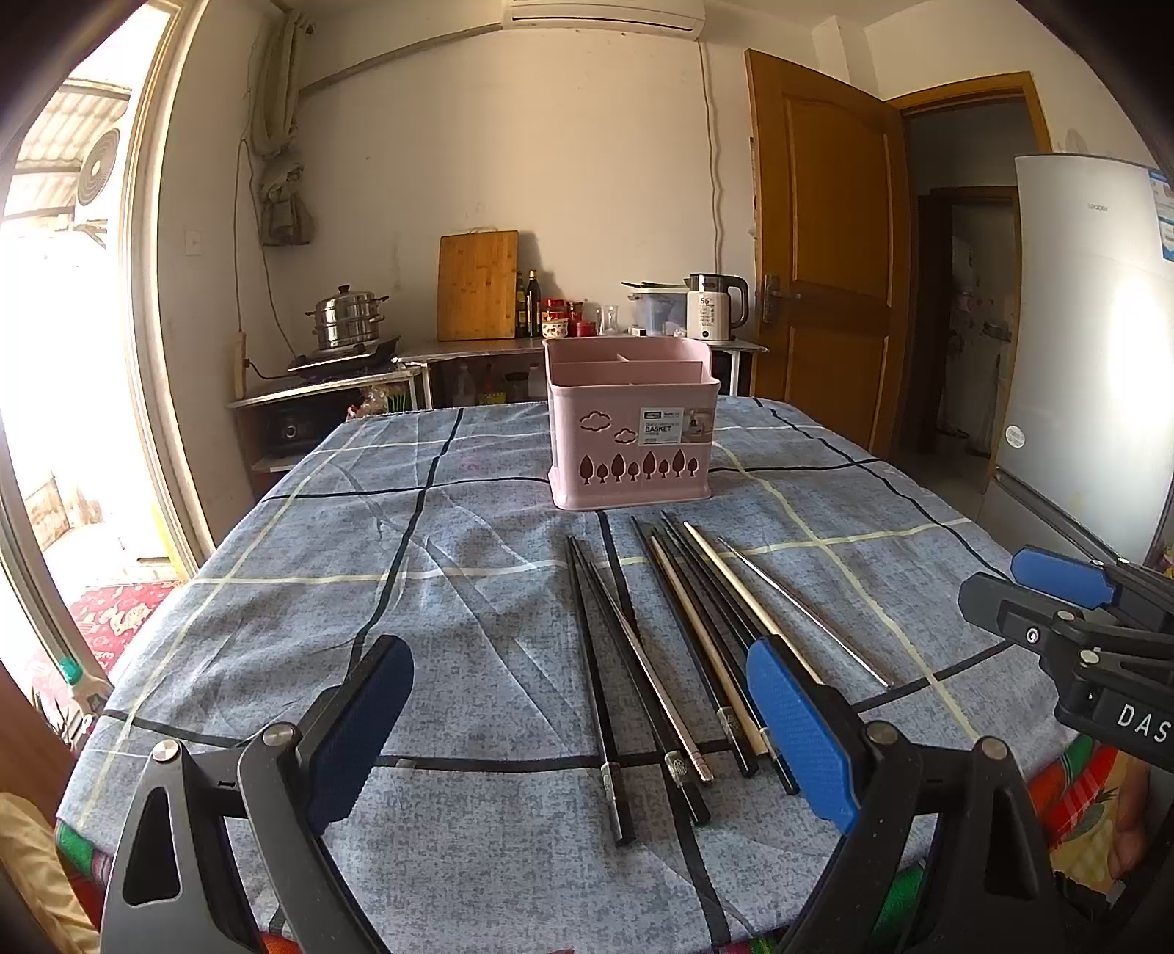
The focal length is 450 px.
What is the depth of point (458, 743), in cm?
18.7
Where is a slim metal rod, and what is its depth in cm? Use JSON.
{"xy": [797, 601], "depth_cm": 27.1}
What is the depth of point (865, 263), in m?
1.313
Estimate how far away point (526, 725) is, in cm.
19.9
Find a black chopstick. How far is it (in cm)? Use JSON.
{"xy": [609, 766], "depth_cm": 17.7}
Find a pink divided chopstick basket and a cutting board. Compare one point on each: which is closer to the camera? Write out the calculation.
Pink divided chopstick basket: pixel (633, 405), depth ≈ 36.5 cm
Cutting board: pixel (478, 263), depth ≈ 150.1 cm
Comparison: 36.5 < 150.1
Answer: pink divided chopstick basket
